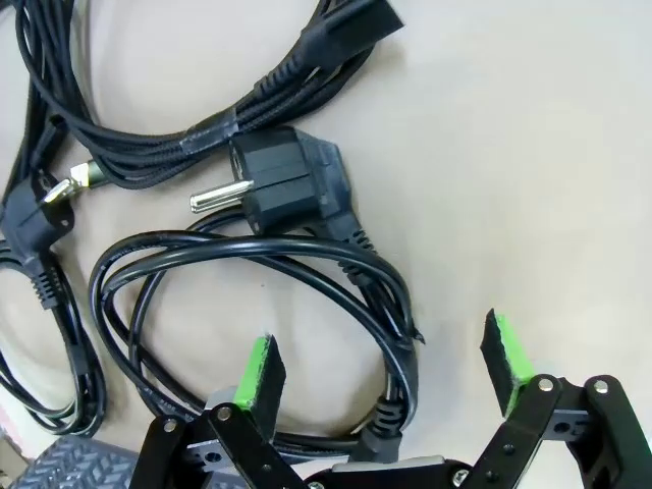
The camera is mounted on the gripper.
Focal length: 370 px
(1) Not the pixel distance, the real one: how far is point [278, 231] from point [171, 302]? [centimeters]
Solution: 8.6 cm.
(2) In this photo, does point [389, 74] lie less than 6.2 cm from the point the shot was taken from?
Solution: No.
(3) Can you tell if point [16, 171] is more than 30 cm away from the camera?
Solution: No.
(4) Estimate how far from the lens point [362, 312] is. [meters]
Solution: 0.140 m.
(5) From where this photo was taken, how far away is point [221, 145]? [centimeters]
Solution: 13.5 cm.
